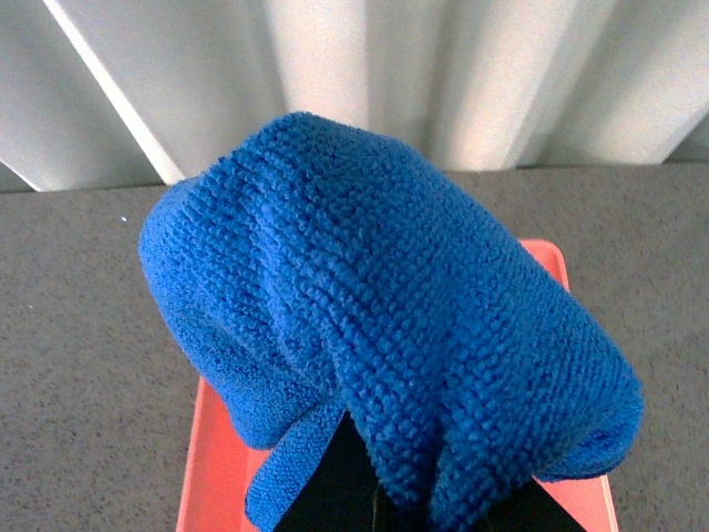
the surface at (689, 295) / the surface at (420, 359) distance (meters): 0.443
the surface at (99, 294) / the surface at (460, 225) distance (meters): 0.438
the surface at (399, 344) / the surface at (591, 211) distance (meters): 0.445
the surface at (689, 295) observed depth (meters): 0.396
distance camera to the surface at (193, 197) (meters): 0.071
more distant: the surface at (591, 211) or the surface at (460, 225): surface at (591, 211)
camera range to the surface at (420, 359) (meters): 0.065
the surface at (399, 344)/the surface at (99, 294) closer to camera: surface at (399, 344)
